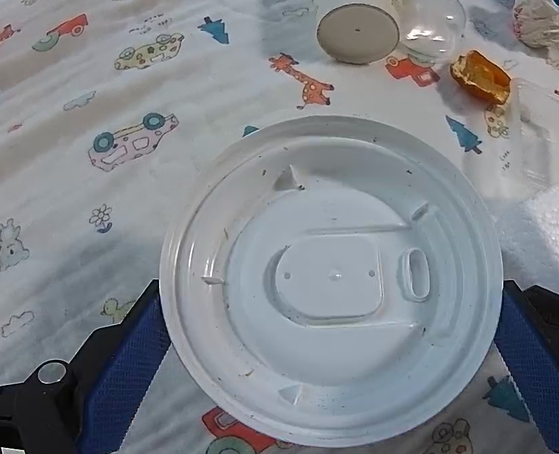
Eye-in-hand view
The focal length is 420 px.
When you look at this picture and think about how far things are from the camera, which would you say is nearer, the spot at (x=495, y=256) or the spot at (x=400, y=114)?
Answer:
The spot at (x=495, y=256)
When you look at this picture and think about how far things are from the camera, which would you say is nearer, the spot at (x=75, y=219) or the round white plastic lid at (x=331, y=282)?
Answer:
The round white plastic lid at (x=331, y=282)
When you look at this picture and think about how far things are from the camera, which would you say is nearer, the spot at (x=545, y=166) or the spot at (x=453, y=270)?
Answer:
The spot at (x=453, y=270)
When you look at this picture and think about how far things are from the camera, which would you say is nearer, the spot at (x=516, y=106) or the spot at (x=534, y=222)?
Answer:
The spot at (x=534, y=222)
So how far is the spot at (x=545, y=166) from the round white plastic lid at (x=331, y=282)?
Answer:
20.8 cm
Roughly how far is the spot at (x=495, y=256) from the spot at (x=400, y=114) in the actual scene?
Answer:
16.1 cm
